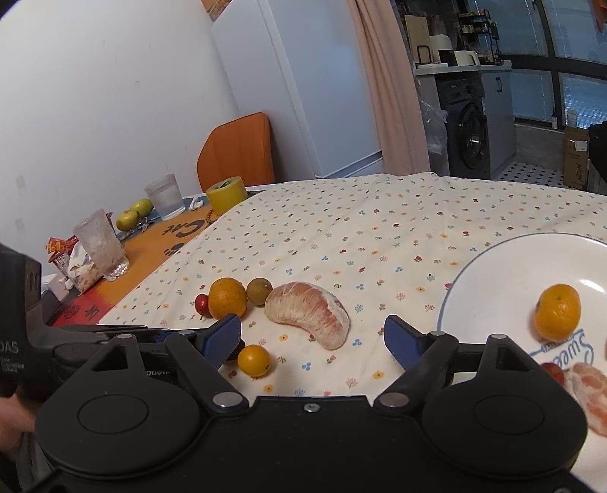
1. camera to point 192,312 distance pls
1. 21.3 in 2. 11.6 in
2. 11.6 in
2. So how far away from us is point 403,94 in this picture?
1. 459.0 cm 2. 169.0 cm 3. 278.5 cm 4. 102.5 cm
4. 102.5 cm
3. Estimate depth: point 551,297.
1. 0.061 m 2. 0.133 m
2. 0.133 m
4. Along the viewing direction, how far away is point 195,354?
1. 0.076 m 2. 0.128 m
1. 0.076 m
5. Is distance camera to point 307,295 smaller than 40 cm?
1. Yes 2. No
1. Yes
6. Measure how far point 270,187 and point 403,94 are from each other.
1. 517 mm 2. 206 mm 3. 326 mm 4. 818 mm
4. 818 mm
